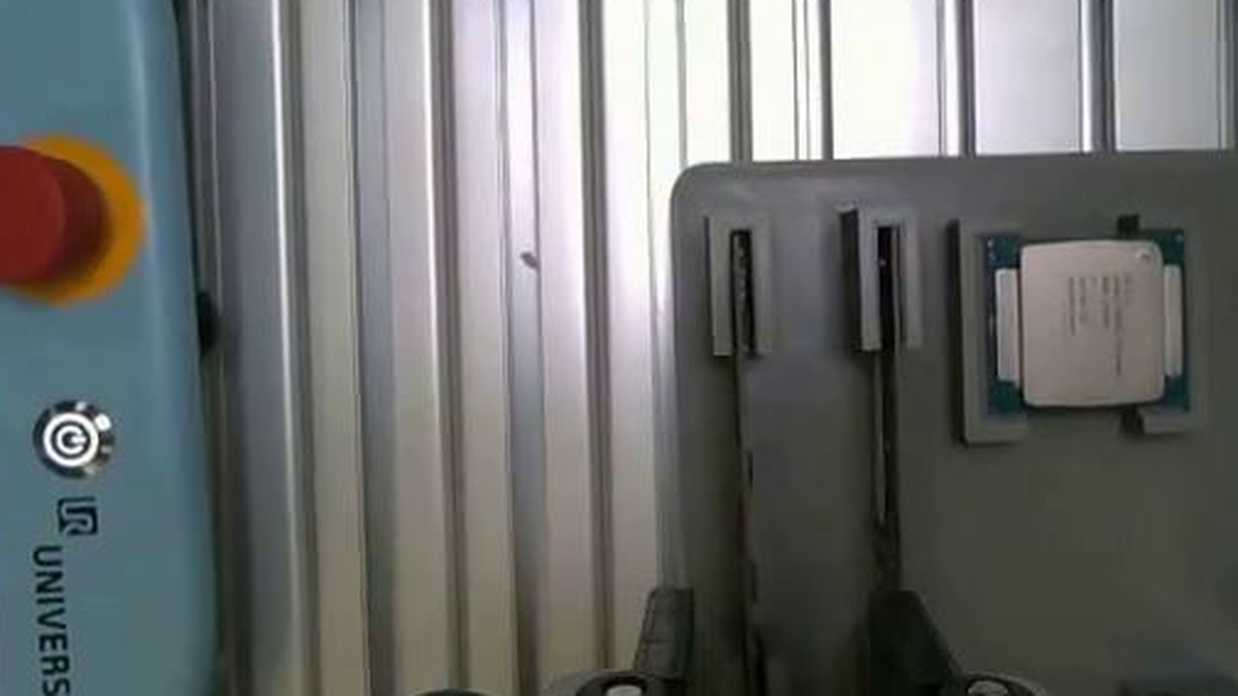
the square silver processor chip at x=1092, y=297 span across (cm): 3.8
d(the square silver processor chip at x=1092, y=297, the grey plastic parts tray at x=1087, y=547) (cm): 6.9
